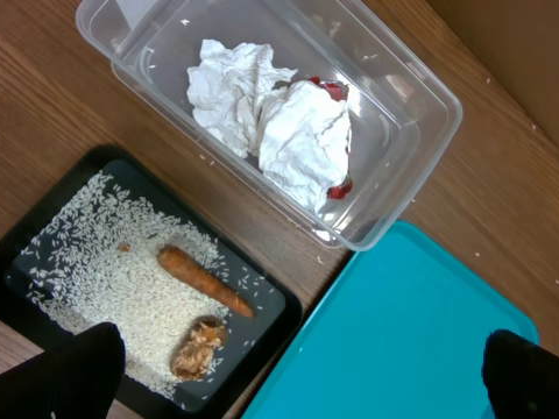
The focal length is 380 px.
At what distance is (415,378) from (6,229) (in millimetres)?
488

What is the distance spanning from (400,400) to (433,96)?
1.212 ft

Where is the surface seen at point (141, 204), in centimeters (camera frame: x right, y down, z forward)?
(-14.4, -0.6, 40.7)

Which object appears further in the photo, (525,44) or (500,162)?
(500,162)

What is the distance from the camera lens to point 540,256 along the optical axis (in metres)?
0.505

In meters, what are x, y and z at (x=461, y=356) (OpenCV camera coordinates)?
(0.241, 0.195, 0.480)

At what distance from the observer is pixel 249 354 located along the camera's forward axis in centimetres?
42.9

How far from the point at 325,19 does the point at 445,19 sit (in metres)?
0.182

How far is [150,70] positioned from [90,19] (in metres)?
0.099

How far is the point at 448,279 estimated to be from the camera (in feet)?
1.558

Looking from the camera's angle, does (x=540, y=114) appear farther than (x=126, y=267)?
Yes

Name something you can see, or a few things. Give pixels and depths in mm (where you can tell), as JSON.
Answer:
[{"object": "clear tub", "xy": [426, 121]}, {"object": "napkin", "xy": [282, 129], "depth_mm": 380}, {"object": "black tray", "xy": [1, 249], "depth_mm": 382}]

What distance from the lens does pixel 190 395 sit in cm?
41.7

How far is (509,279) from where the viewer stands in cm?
49.5

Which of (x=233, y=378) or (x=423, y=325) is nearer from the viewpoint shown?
(x=233, y=378)

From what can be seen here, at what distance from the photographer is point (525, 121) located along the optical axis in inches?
19.57

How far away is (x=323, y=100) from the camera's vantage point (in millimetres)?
387

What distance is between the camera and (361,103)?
448 mm
